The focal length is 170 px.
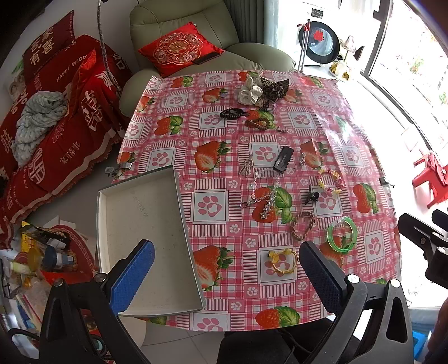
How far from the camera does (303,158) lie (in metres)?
0.377

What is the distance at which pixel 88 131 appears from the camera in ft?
2.511

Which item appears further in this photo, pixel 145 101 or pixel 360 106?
pixel 360 106

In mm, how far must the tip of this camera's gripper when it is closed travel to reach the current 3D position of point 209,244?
201

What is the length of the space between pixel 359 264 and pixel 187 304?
0.365 meters

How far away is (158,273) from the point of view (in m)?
0.293

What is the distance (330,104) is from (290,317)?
2.074 feet

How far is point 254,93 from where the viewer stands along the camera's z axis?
438 millimetres

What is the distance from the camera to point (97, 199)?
0.331m

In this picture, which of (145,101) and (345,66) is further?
(345,66)

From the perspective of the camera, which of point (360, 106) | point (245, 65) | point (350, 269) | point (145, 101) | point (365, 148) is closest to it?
point (350, 269)

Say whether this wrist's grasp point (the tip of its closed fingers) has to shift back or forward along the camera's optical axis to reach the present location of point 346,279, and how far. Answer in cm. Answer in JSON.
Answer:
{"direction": "back", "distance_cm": 6.7}

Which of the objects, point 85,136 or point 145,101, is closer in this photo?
point 145,101

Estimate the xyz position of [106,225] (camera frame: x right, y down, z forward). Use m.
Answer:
(-0.285, 0.081, 0.336)

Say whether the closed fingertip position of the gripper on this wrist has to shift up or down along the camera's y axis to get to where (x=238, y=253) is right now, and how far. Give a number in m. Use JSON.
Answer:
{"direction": "down", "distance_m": 0.082}

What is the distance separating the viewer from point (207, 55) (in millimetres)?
803

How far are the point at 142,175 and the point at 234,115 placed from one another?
0.926 feet

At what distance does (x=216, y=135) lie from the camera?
0.420 meters

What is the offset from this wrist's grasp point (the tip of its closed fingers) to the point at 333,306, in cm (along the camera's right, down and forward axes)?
(5.5, 2.4, -7.0)

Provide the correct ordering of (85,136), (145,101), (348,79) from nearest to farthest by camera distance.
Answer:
(145,101) → (85,136) → (348,79)

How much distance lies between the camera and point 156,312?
25.3 centimetres

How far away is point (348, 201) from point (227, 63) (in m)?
0.875

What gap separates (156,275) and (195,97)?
20.46 inches

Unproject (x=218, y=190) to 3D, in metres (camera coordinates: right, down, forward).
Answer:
(-0.015, -0.001, 0.359)

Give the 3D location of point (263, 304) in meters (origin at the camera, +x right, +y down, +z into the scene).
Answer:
(0.068, 0.209, 0.264)

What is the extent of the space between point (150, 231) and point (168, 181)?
0.118 m

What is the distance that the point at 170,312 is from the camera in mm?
244
